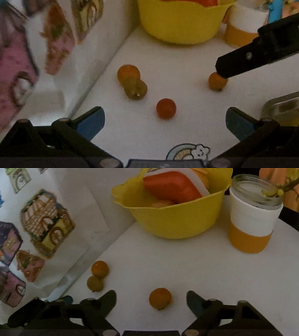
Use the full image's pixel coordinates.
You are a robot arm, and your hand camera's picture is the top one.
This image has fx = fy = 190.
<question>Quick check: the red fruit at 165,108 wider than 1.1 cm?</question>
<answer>Yes</answer>
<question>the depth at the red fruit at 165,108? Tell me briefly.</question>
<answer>Roughly 21 cm from the viewpoint.</answer>
